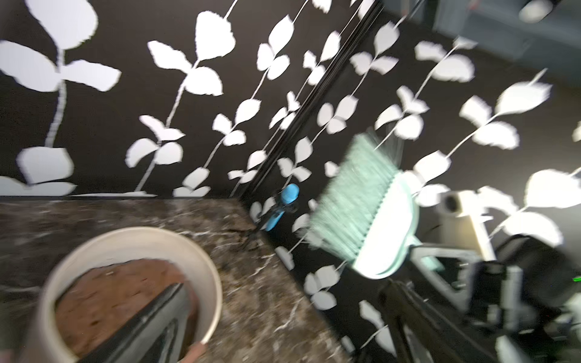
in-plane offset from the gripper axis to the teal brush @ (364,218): 84mm to the right, then 48mm down
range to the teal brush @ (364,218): 217mm
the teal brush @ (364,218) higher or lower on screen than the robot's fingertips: higher
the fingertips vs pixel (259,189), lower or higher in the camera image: lower
